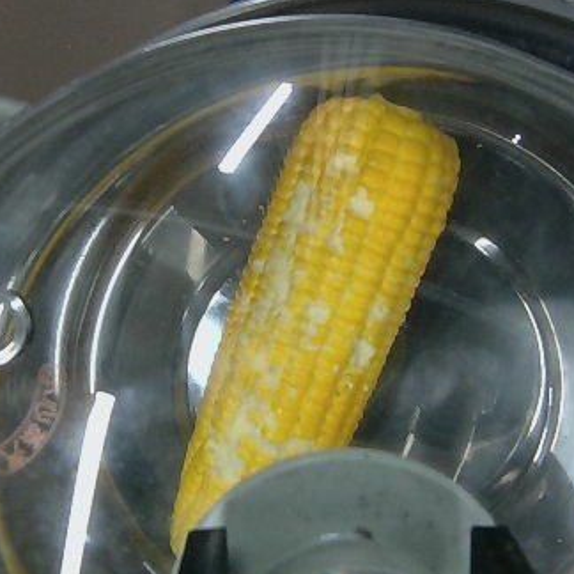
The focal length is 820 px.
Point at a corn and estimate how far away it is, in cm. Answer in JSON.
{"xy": [360, 204], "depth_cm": 22.1}
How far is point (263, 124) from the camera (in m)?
0.216
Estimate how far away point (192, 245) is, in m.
0.264
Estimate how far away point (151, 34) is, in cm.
31.1
